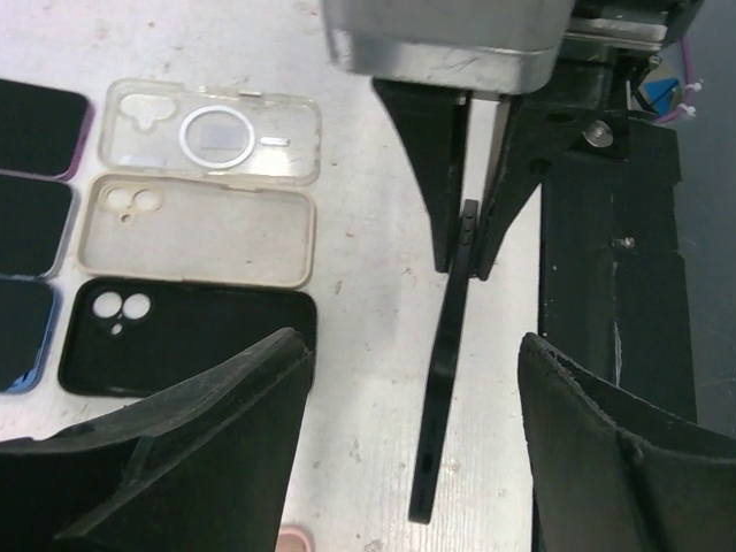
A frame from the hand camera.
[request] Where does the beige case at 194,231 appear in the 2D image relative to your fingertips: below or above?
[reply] above
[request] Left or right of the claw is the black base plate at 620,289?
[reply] right
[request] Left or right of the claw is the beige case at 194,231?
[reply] left
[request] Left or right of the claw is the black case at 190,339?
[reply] left
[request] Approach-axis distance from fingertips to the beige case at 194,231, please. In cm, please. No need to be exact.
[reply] 16 centimetres
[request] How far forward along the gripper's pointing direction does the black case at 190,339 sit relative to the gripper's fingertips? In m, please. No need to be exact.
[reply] 0.09 metres
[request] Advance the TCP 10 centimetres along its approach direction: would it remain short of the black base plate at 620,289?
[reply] yes
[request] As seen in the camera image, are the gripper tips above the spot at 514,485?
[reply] yes
